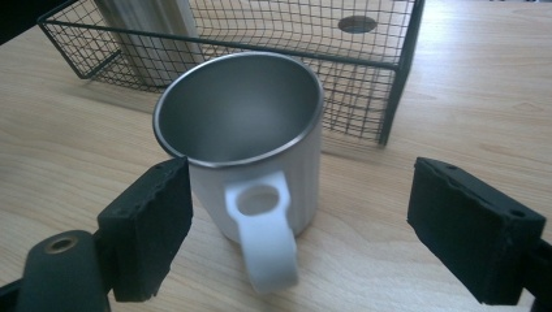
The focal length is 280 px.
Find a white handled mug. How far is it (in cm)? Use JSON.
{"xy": [238, 112], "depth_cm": 19.1}
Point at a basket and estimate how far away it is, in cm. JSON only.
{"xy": [352, 37], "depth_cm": 35.7}
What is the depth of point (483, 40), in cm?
31.8
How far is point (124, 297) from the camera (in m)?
0.067
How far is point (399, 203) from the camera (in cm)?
20.6
